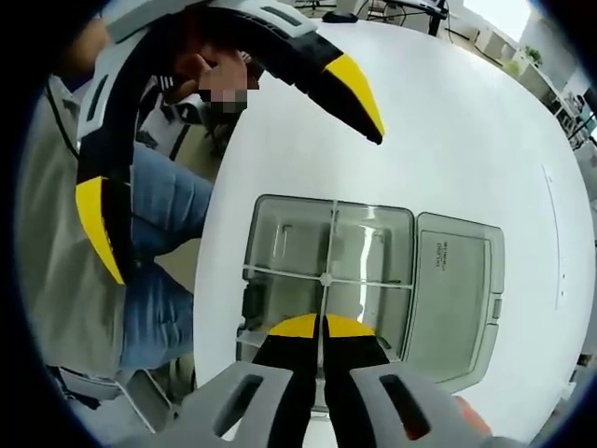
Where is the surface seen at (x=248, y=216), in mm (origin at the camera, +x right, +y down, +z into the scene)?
(-65, -11, 189)

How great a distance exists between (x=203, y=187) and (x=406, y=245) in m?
0.402

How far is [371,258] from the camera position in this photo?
170mm

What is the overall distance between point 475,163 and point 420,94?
13.3 centimetres

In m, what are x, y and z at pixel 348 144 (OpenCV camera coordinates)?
(0.038, -0.091, 0.200)

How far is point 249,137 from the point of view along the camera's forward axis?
0.215m

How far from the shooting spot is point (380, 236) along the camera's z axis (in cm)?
17.3

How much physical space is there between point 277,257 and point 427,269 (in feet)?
0.434

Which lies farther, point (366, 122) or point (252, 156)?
point (252, 156)

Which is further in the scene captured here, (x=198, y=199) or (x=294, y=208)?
(x=198, y=199)

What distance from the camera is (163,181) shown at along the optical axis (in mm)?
256

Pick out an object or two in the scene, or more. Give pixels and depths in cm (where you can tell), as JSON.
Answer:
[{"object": "clear divider", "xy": [326, 271]}, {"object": "compartment box", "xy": [281, 232], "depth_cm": 18.2}]

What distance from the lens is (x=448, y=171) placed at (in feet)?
0.604

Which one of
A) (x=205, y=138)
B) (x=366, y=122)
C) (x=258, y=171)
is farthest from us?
(x=205, y=138)

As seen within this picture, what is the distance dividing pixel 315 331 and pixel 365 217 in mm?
120

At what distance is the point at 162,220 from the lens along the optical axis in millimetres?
267

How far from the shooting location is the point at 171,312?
26.8cm

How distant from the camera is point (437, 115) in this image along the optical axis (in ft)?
0.675
